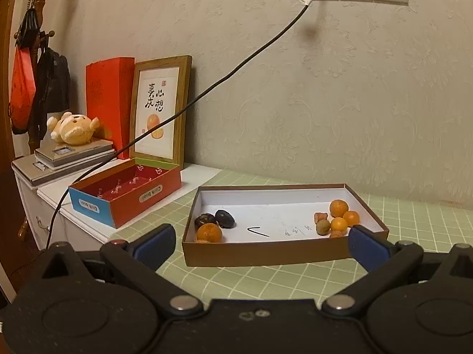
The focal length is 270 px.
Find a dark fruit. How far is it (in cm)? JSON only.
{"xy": [225, 220], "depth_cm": 46.5}
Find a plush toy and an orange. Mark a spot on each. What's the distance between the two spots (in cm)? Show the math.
Plush toy: at (74, 130), depth ≈ 73.5 cm
Orange: at (209, 231), depth ≈ 40.5 cm
Difference in the image plane ≈ 60.4 cm
Depth difference = 73.5 - 40.5 = 33.0 cm
Straight-line distance = sqrt(difference in the image plane^2 + depth difference^2) = sqrt(60.4^2 + 33.0^2) = 68.8 cm
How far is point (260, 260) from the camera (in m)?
0.373
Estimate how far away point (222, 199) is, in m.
0.556
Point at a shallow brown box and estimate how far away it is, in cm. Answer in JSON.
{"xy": [274, 229], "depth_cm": 47.3}
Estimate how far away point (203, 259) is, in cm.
36.3
